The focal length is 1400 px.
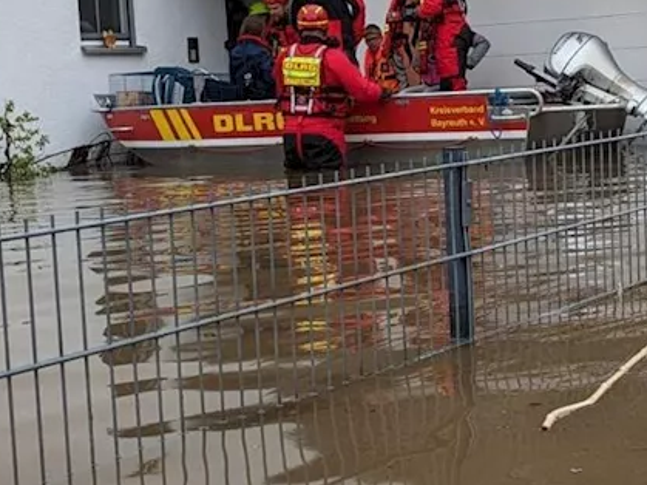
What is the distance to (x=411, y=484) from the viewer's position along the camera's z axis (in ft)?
11.8

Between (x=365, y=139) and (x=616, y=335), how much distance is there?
254 inches

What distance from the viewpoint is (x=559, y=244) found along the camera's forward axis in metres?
5.18

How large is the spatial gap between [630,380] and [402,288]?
0.85 m

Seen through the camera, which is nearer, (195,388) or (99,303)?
(195,388)

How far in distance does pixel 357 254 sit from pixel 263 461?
1144 millimetres

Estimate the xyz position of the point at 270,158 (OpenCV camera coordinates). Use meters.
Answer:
(-0.44, -0.72, 11.94)

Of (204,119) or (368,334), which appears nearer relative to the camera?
(368,334)

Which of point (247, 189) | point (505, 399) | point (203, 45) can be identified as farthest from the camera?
point (203, 45)

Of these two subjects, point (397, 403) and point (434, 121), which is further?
point (434, 121)

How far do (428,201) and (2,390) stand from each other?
5.10 ft

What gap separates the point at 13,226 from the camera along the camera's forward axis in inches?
320

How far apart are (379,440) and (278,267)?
765mm

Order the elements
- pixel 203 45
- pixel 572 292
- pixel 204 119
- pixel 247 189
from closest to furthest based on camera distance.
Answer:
pixel 572 292
pixel 247 189
pixel 204 119
pixel 203 45

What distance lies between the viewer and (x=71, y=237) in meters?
7.93

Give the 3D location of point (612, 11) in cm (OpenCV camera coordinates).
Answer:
(279, -222, 1323)

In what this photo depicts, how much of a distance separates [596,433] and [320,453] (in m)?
0.76

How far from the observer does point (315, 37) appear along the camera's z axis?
1043cm

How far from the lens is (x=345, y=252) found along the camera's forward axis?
15.9 ft

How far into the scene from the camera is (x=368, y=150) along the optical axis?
37.3ft

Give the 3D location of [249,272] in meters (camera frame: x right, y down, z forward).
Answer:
(-0.24, 0.09, 4.57)

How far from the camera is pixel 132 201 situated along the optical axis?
405 inches

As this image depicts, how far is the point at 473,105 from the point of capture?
35.3 feet
